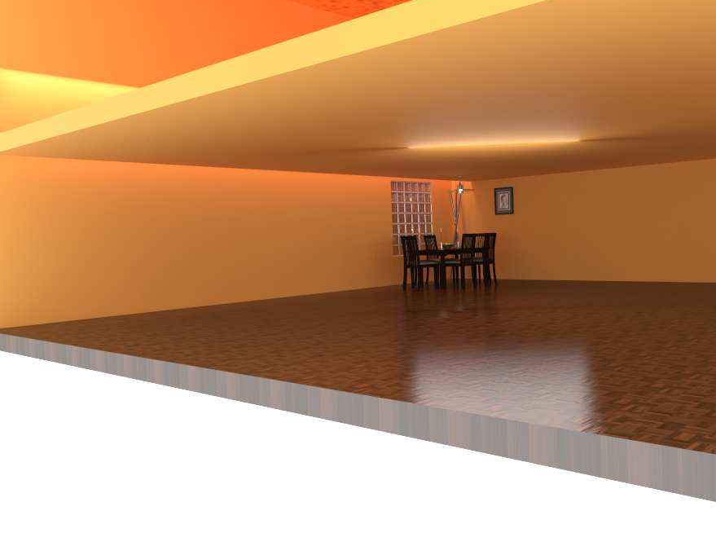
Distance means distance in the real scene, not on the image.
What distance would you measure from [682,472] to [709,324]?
3.60 m

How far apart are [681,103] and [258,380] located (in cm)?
373

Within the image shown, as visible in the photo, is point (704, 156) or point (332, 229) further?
point (332, 229)

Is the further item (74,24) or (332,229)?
(332,229)

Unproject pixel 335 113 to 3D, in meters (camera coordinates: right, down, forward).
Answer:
(-0.17, -1.14, 5.30)

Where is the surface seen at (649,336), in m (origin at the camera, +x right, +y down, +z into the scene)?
(2.12, 0.50, 5.25)

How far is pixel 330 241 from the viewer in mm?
10782

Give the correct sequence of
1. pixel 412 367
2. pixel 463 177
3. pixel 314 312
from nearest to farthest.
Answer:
1. pixel 412 367
2. pixel 314 312
3. pixel 463 177

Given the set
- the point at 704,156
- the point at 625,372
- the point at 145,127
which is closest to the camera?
the point at 625,372

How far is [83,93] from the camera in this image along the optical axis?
8.01 m

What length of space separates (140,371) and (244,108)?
2.00 metres

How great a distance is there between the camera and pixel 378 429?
361cm

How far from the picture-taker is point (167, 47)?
28.8 feet

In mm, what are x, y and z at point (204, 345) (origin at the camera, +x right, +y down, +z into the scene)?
(-1192, 599, 5621)

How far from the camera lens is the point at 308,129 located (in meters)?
6.00

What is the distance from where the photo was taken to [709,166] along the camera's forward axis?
9942 mm

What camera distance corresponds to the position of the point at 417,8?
130 inches

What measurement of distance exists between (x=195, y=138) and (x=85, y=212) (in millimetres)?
2425

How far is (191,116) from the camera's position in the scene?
5.23 meters

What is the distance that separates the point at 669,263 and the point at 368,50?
8250mm

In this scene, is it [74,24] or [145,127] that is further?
[74,24]

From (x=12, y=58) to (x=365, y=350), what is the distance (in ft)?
16.8

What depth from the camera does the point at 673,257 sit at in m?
10.4
